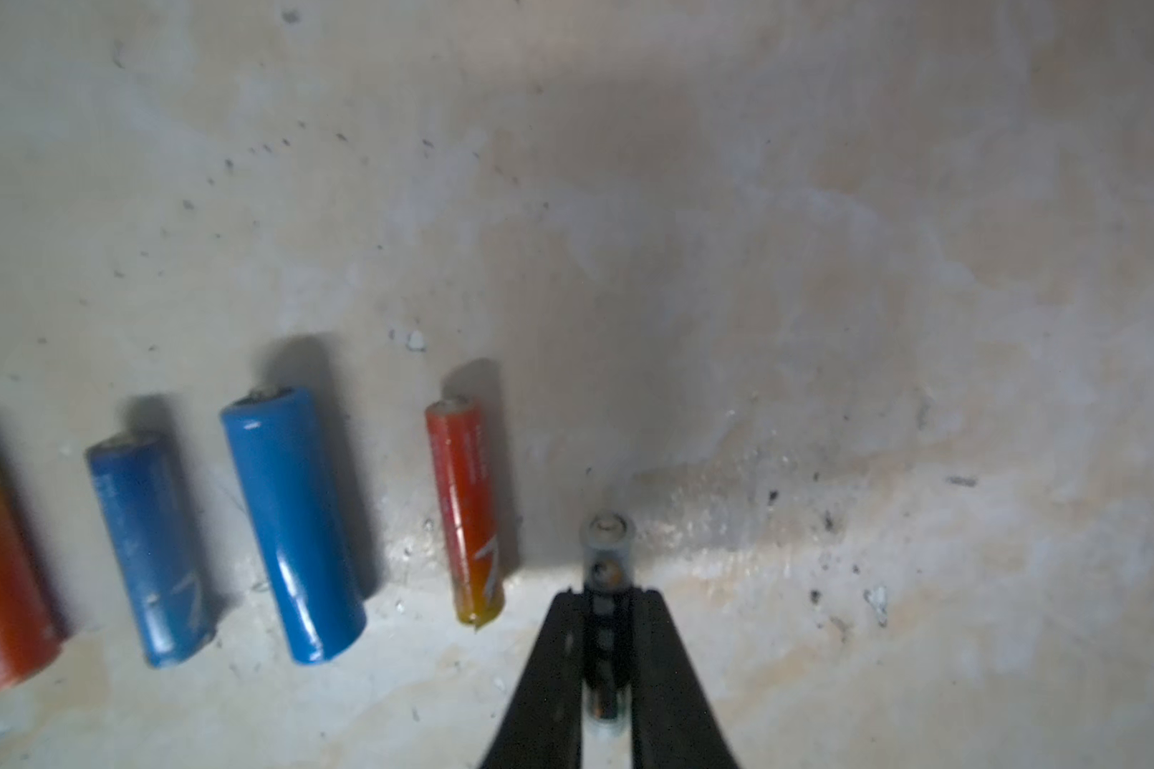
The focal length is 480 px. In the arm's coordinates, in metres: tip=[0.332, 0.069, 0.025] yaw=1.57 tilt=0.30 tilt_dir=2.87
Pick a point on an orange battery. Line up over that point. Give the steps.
Orange battery: at (16, 620)
Spot straight below the gripper: (587, 621)
Error right in the picture ~ -0.106 m
Error up in the picture ~ 0.003 m
Picture right, in the arm's axes = (cos(yaw), sin(yaw)) = (cos(1.57), sin(1.57)) = (0.001, 1.000)
Picture up, in the arm's axes = (-sin(yaw), cos(yaw)) = (-1.000, 0.001)
Move = error right * picture right + error up * picture up = -0.106 * (0.001, 1.000) + 0.003 * (-1.000, 0.001) = (-0.003, -0.106) m
New position = tip + move = (0.332, 0.069) + (-0.003, -0.106) = (0.329, -0.037) m
Distance to move = sqrt((-0.003)**2 + (-0.106)**2) = 0.106 m
Lined up before moving (within 0.02 m)? 0.106 >= 0.02, so no
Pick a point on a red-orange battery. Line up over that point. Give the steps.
Red-orange battery: at (455, 414)
Spot straight below the gripper: (587, 621)
Error right in the picture ~ -0.025 m
Error up in the picture ~ 0.039 m
Picture right, in the arm's axes = (cos(yaw), sin(yaw)) = (cos(1.57), sin(1.57)) = (0.001, 1.000)
Picture up, in the arm's axes = (-sin(yaw), cos(yaw)) = (-1.000, 0.001)
Move = error right * picture right + error up * picture up = -0.025 * (0.001, 1.000) + 0.039 * (-1.000, 0.001) = (-0.039, -0.025) m
New position = tip + move = (0.332, 0.069) + (-0.039, -0.025) = (0.293, 0.044) m
Distance to move = sqrt((-0.039)**2 + (-0.025)**2) = 0.046 m
Lined up before moving (within 0.02 m)? 0.046 >= 0.02, so no
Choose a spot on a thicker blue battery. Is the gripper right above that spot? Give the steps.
Thicker blue battery: at (268, 420)
Spot straight below the gripper: (587, 621)
Error right in the picture ~ -0.055 m
Error up in the picture ~ 0.040 m
Picture right, in the arm's axes = (cos(yaw), sin(yaw)) = (cos(1.57), sin(1.57)) = (0.001, 1.000)
Picture up, in the arm's axes = (-sin(yaw), cos(yaw)) = (-1.000, 0.001)
Move = error right * picture right + error up * picture up = -0.055 * (0.001, 1.000) + 0.040 * (-1.000, 0.001) = (-0.040, -0.055) m
New position = tip + move = (0.332, 0.069) + (-0.040, -0.055) = (0.292, 0.014) m
Distance to move = sqrt((-0.040)**2 + (-0.055)**2) = 0.068 m
Lined up (within 0.02 m)? 0.068 >= 0.02, so no
